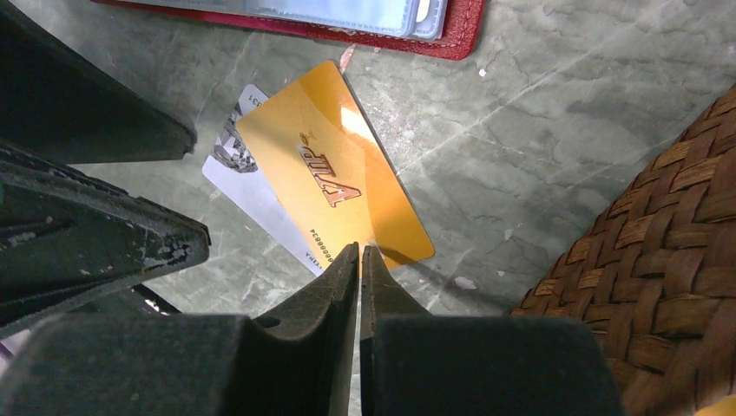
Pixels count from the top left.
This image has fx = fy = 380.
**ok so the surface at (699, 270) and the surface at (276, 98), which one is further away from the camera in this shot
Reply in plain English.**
the surface at (276, 98)

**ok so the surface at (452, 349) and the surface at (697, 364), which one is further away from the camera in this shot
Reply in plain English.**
the surface at (697, 364)

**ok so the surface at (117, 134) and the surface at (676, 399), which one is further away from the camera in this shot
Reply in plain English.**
the surface at (117, 134)

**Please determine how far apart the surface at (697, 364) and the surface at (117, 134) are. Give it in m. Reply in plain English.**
My estimate is 0.194 metres.

